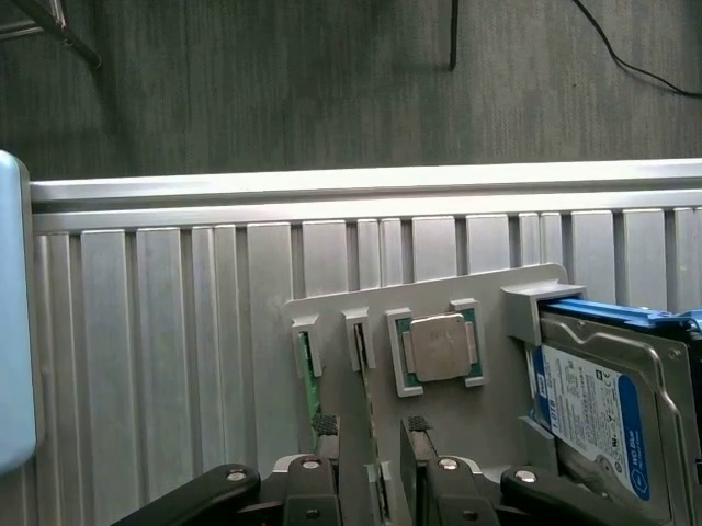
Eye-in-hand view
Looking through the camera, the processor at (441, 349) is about 29 centimetres away.
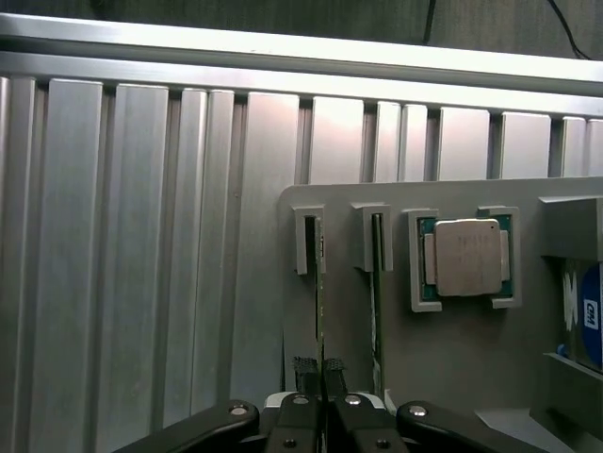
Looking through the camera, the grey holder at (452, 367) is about 22 centimetres away.
